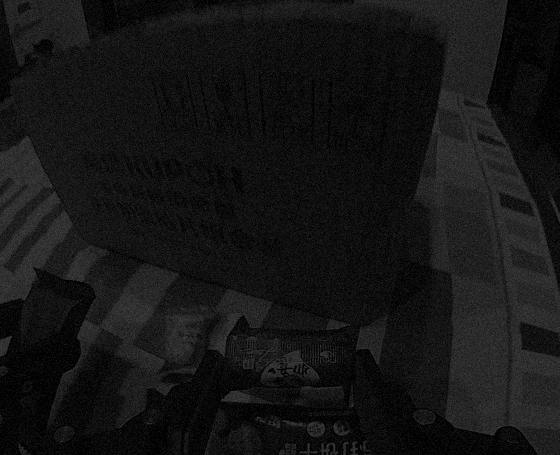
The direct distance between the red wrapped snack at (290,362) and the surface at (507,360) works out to 14.7cm.
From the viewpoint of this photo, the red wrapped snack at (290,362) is 10.0cm away.
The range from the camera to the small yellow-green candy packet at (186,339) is 15.4cm.
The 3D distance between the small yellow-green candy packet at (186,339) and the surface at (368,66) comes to 15.0cm.
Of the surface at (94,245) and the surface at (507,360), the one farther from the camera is the surface at (94,245).
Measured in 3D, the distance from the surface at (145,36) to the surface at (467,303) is 22.3cm.
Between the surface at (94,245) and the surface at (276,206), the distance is 18.8cm.
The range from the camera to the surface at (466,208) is 24.2cm.
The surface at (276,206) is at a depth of 12.3cm.
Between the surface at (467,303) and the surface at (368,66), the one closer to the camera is the surface at (368,66).
